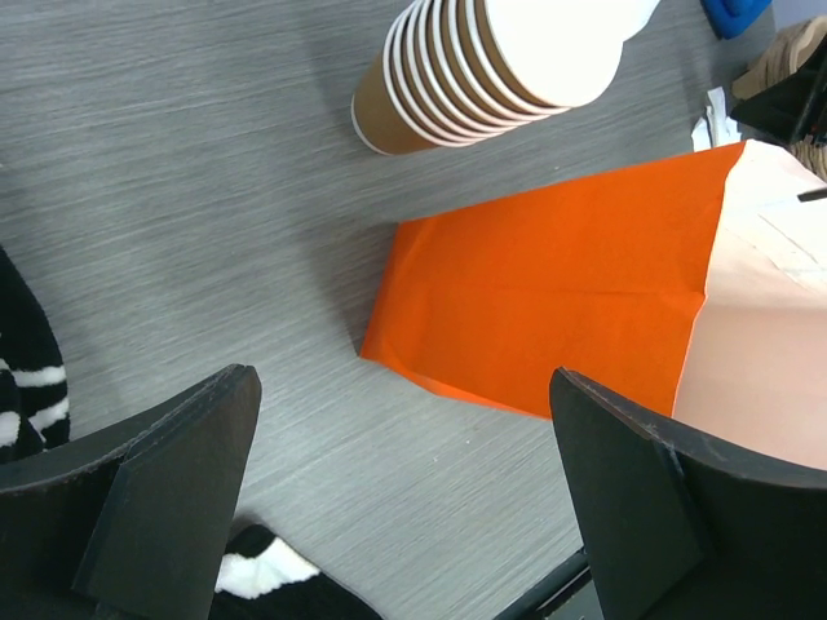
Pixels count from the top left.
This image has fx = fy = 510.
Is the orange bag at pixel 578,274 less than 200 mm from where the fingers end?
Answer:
Yep.
